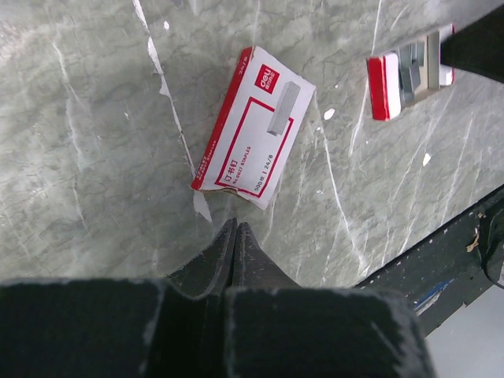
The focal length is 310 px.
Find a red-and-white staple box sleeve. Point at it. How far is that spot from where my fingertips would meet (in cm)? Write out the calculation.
Where the fingertips would meet: at (238, 227), depth ≈ 14.9 cm
Red-and-white staple box sleeve: at (253, 142), depth ≈ 14.3 cm
Forward = object depth - fingertip depth = 14.3 - 14.9 = -0.6 cm
Right of the fingertips ≈ 0.7 cm
Down from the fingertips ≈ -4.0 cm
Distance = sqrt(forward^2 + right^2 + down^2) = sqrt((-0.6)^2 + 0.7^2 + (-4.0)^2) = 4.1 cm
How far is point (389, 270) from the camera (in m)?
0.247
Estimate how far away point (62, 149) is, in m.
0.118
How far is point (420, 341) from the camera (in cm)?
3.2
